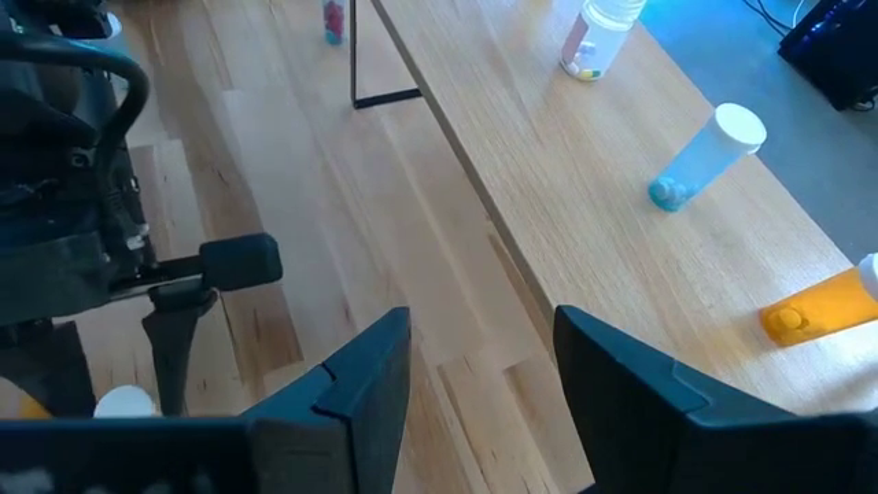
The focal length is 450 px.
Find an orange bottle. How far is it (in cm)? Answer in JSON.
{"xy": [833, 306], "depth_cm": 20.3}
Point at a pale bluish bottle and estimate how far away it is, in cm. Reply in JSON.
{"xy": [730, 137], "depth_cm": 21.0}
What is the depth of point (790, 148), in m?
1.88
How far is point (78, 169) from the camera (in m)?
0.18
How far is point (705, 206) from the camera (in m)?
0.27
